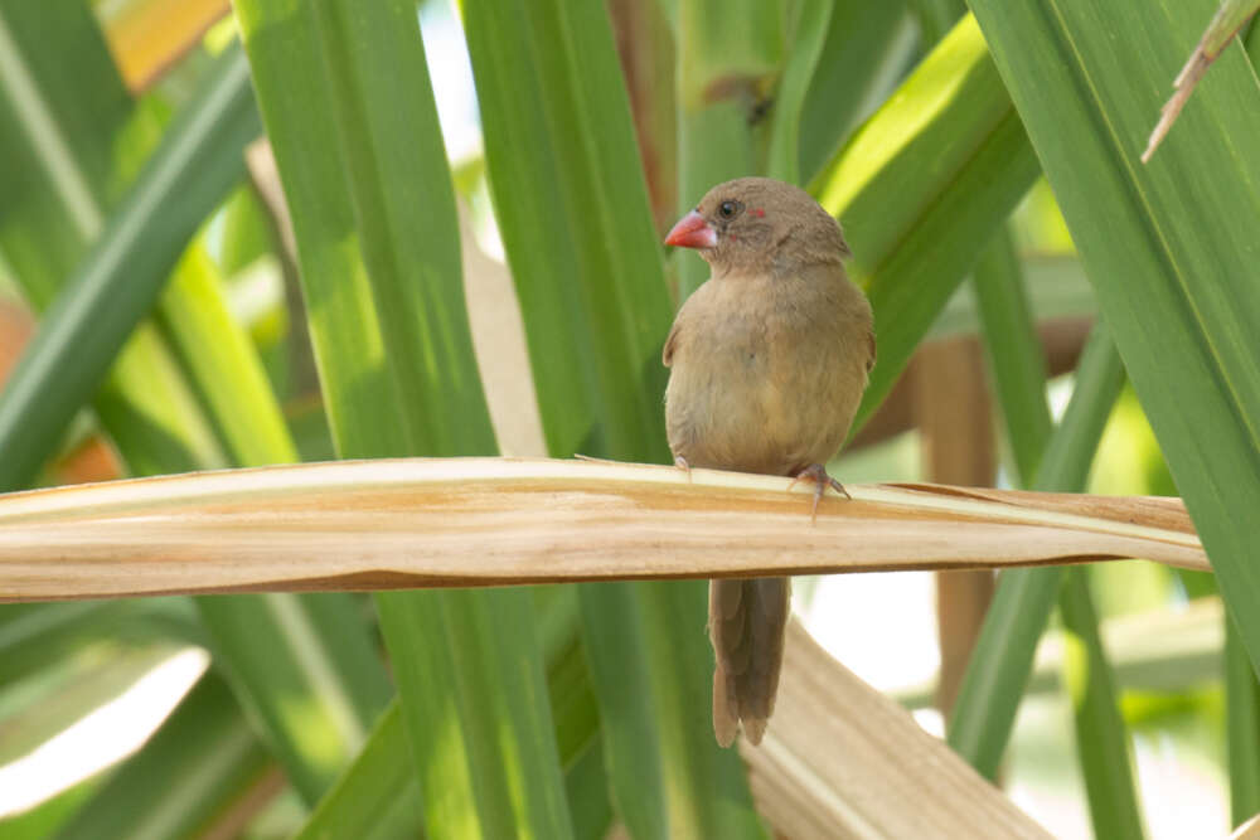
How far is the spot at pixel <42, 398> located from the small brown bird seen at <760, 394>? (Unit: m)

About 0.137 m.

Compute the depth of the small brown bird seen at <760, 394> in camera coordinates. (Unit: m)

About 0.425 m.

i need the depth for the spot at pixel <411, 185>
(Unit: m)

About 0.332 m.

